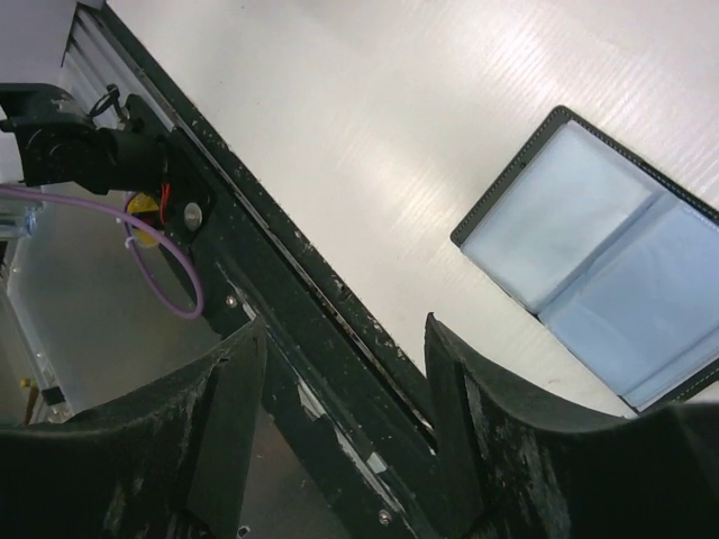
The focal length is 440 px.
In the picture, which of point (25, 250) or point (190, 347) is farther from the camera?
point (25, 250)

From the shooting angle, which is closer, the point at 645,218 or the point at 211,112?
the point at 645,218

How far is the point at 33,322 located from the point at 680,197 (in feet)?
3.025

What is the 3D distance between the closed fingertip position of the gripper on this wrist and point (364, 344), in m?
0.208

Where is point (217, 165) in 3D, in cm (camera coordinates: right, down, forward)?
(-14.6, -10.7, 44.4)

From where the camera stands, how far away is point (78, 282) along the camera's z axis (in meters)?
0.645

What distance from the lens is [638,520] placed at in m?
0.040

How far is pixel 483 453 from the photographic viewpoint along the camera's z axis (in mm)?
76

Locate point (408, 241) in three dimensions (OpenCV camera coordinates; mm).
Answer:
(33, -22, 321)

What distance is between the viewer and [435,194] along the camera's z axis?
0.306m

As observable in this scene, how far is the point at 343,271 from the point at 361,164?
8.5cm

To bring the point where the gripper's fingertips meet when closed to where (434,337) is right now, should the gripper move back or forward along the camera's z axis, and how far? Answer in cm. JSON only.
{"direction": "back", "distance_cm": 2.1}

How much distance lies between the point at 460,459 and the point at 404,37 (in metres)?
0.298

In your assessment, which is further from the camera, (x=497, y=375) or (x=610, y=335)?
(x=610, y=335)

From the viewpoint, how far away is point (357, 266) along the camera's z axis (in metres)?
0.348

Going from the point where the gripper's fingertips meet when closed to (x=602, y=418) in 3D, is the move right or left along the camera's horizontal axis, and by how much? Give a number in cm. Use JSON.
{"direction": "right", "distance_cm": 4.4}

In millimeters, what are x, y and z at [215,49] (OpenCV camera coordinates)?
(-145, -218, 429)

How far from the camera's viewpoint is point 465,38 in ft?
0.934

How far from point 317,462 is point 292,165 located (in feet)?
0.855

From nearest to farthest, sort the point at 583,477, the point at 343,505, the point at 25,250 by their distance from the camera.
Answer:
1. the point at 583,477
2. the point at 343,505
3. the point at 25,250

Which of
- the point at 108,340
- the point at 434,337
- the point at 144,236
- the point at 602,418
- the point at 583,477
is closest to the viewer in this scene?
the point at 583,477

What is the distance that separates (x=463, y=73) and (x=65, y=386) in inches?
29.63

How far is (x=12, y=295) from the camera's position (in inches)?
31.90

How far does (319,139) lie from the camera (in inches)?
14.20

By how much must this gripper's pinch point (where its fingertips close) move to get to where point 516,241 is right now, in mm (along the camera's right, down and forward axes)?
(100, -38, 120)

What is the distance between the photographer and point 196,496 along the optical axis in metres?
0.084
